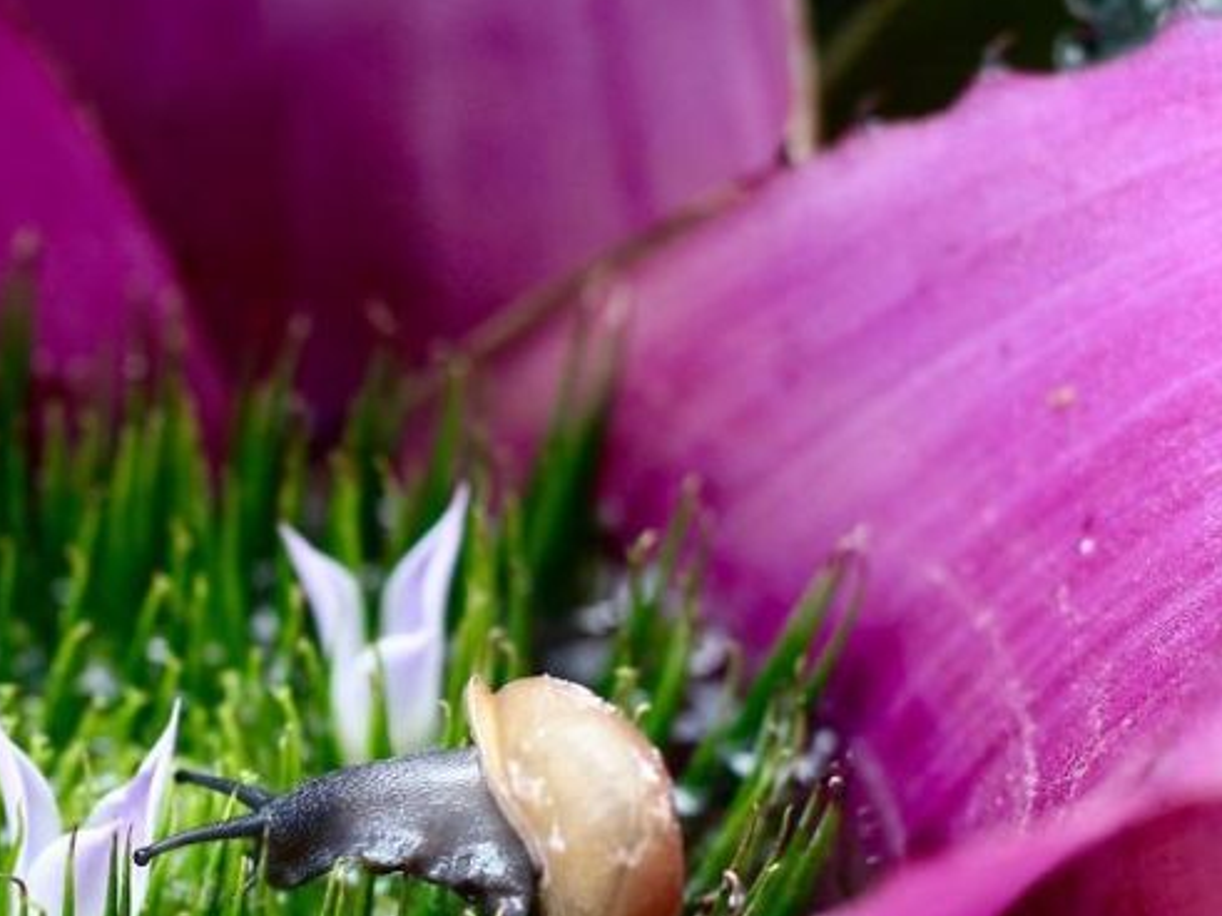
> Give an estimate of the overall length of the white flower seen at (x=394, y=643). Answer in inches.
About 0.4 inches
